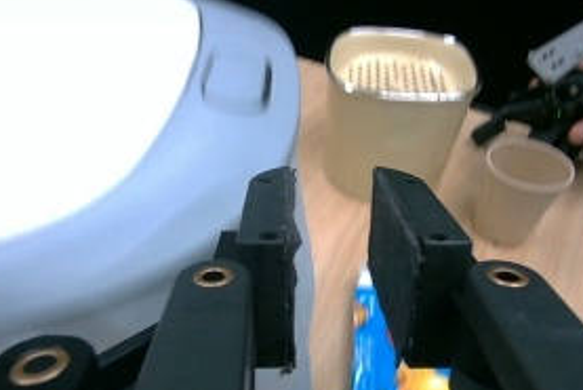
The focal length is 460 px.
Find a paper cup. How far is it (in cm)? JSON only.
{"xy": [529, 167], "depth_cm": 43.2}
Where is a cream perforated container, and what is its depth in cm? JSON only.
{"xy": [379, 125], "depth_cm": 41.2}
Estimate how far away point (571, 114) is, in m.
0.46
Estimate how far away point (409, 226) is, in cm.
8.7
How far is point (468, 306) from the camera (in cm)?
7.6
